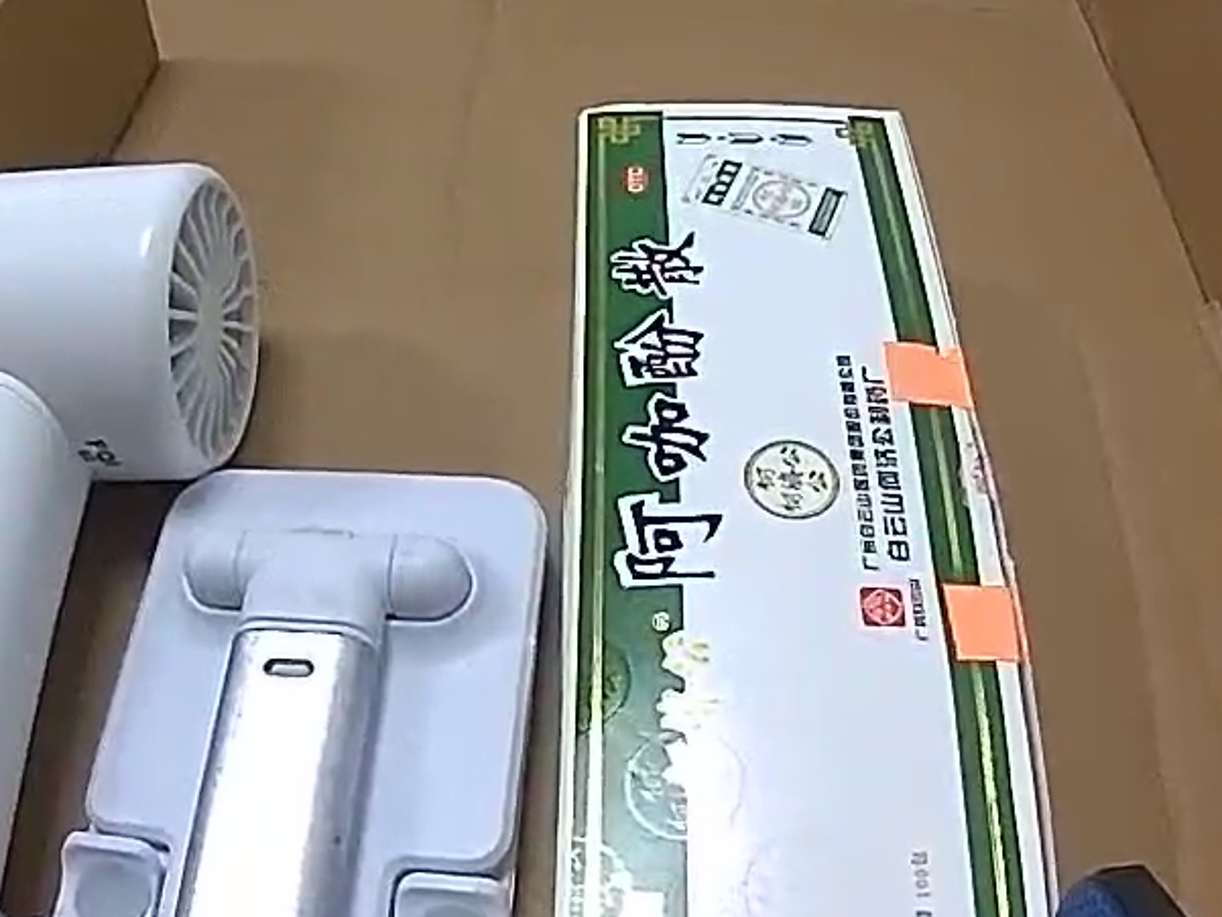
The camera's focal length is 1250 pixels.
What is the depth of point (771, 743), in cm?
14.9
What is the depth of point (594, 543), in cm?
16.7
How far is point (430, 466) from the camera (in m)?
0.216
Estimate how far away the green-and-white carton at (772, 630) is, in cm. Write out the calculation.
Real size ≈ 6.0 cm
Edges: (568, 630), (1023, 630)
Size in pixels = 1023 - 568 = 455 px
Depth = focal length * real size / size in pixels = 1250 * 6.0 / 455 = 16.5 cm
